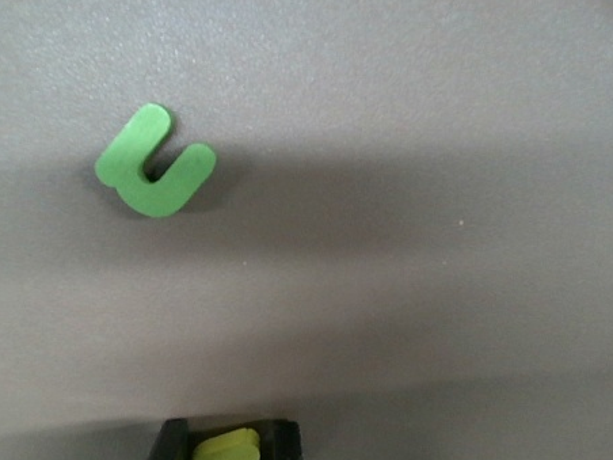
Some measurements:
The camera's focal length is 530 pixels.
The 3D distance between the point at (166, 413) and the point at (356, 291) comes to 65 mm.
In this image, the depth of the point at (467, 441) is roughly 162 mm.
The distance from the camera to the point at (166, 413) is 148 mm.
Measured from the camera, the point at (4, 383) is 140 mm away.
